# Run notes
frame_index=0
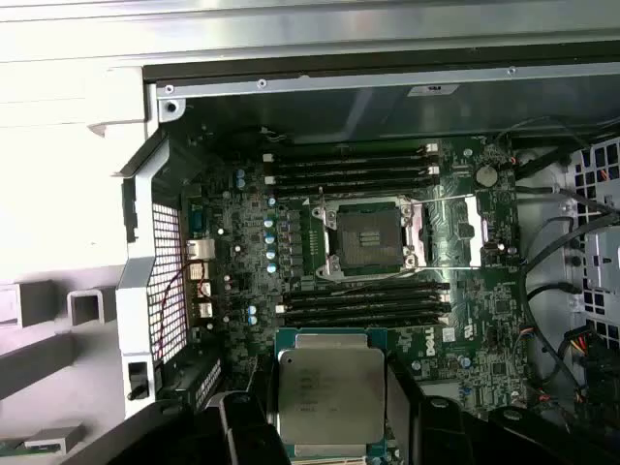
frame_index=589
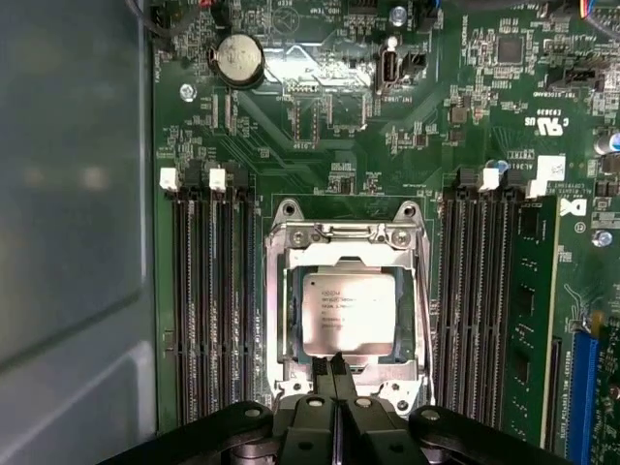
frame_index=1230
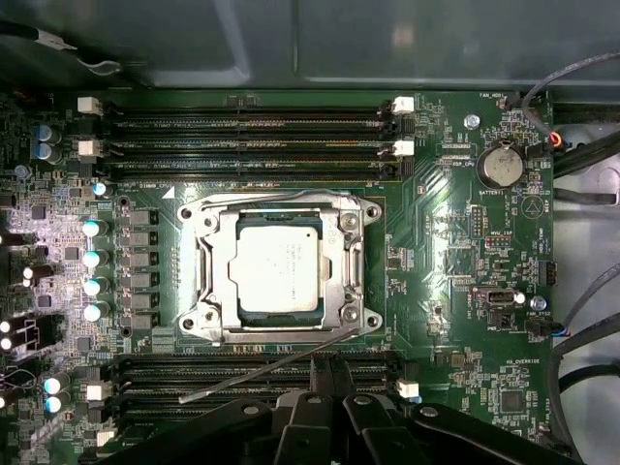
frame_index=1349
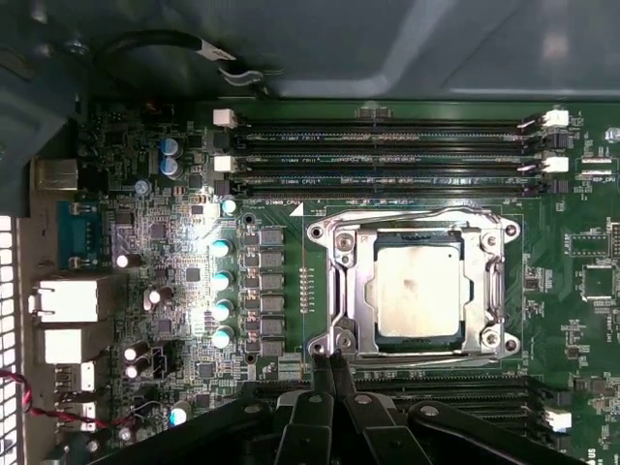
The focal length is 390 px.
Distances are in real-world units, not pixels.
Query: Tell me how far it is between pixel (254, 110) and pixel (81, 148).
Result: About 8.2 cm.
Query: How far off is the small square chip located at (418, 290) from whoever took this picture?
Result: About 17.7 cm.
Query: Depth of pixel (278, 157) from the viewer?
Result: About 18.1 cm.
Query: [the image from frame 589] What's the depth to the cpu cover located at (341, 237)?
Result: About 17.3 cm.
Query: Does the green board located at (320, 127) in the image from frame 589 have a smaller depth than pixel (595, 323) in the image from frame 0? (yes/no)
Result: Yes.
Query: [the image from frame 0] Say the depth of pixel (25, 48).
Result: About 36.9 cm.
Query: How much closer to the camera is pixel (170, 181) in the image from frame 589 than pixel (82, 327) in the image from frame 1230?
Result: 3.5 cm.
